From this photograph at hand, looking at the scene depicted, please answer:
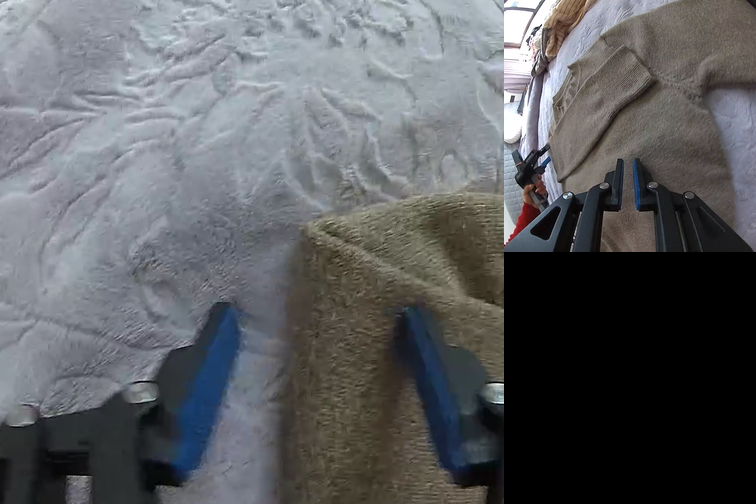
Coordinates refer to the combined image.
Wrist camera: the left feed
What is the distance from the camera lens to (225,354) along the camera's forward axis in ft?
0.37

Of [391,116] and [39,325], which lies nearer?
[39,325]

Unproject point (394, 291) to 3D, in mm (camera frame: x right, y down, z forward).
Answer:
(45, 13, 128)

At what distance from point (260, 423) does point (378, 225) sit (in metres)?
0.08

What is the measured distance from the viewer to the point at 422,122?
15.9 cm

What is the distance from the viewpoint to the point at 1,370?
4.89 inches

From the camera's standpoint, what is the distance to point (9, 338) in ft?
0.41

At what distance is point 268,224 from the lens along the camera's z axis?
14.5 cm

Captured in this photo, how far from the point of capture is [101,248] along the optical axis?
13.6 cm

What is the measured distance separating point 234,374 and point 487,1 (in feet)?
0.74

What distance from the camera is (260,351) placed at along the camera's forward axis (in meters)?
0.14

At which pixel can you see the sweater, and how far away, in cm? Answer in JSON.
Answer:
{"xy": [487, 319], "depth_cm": 12.9}

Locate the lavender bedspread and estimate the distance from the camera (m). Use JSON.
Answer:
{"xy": [182, 47], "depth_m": 0.148}

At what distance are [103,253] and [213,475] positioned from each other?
84 mm

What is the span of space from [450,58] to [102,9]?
0.517 ft

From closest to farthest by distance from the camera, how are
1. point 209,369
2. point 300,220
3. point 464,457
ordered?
point 464,457 < point 209,369 < point 300,220

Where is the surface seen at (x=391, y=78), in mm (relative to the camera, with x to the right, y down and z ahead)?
(57, -73, 159)

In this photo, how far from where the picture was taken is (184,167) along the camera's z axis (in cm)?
14.4

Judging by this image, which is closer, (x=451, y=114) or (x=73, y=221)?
(x=73, y=221)
